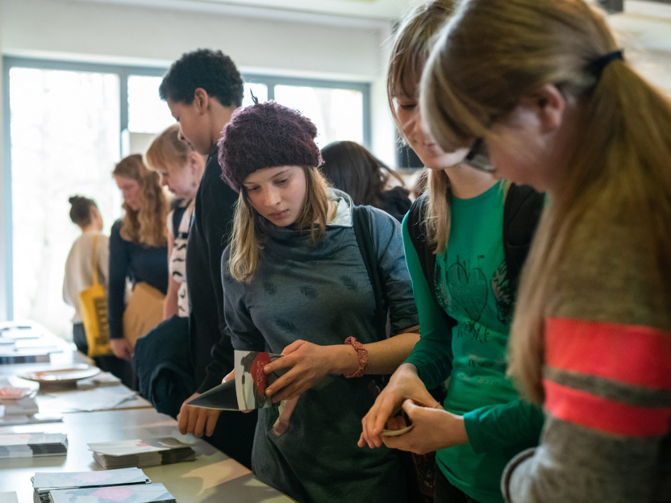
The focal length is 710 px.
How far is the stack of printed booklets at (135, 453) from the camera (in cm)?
157.3
